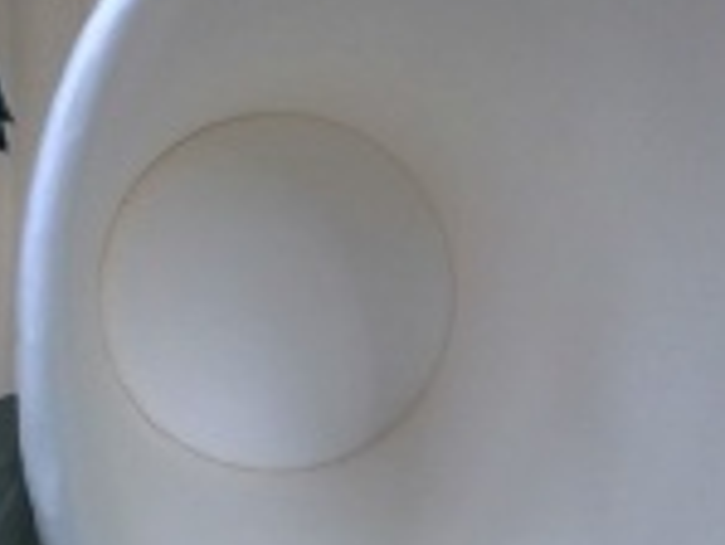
**What is the direct line distance between the cup near (440, 343) and the spot at (698, 440)? (in m)**
0.061

**Is the separation between the cup near (440, 343) and the camera under 0.06 m? (Y/N)**
N

**From where this photo was taken, how far away is the spot at (698, 440)? (in m)**
0.098

